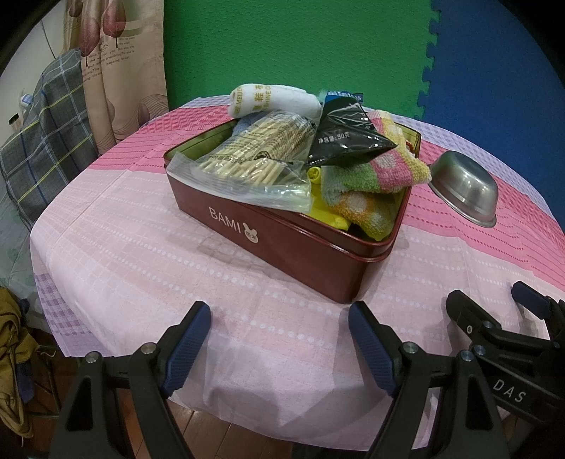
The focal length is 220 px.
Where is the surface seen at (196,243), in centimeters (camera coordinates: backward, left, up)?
(-14.9, 5.9, -0.1)

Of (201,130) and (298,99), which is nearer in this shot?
(298,99)

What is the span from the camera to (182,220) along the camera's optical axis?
0.17m

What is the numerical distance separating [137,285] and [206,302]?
0.06 metres

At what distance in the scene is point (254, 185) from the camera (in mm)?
96

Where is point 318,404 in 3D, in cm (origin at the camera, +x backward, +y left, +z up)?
(-8.1, -1.9, -7.7)

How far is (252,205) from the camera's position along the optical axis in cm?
10.6

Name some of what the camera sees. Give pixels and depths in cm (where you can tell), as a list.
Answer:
- white rolled cloth (272, 96): 14.4 cm
- black packet (346, 138): 9.6 cm
- steel bowl (465, 192)
- dark red tin (282, 247): 11.2 cm
- plaid-covered chair (46, 141)

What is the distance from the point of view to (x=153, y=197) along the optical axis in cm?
19.2

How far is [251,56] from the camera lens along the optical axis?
1.390 ft

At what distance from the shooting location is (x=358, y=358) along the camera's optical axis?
9.5 cm

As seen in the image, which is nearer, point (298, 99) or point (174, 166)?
point (174, 166)

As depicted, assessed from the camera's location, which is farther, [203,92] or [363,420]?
[203,92]

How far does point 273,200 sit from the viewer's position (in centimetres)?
9.4

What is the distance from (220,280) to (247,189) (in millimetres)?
61

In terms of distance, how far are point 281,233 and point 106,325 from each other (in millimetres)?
133

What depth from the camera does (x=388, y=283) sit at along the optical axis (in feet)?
0.41

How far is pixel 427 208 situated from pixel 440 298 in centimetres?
10.2
